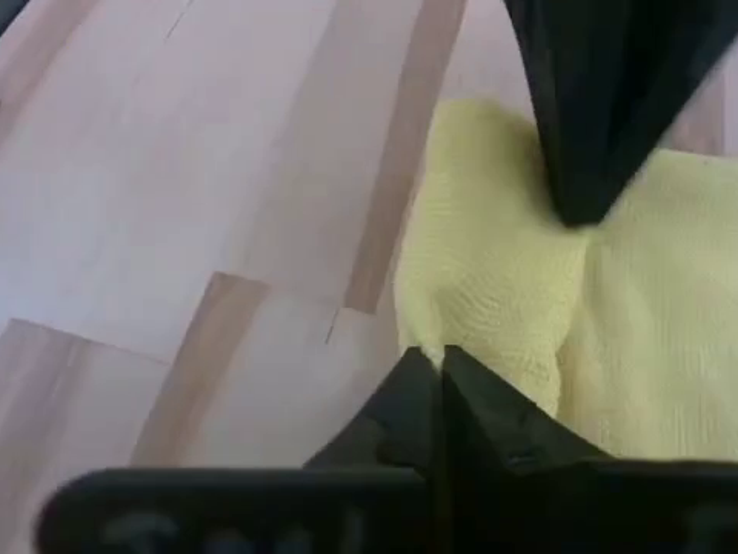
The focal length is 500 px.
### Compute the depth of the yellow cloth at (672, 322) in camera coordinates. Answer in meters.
0.128m

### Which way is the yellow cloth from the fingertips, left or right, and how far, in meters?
right 0.065m

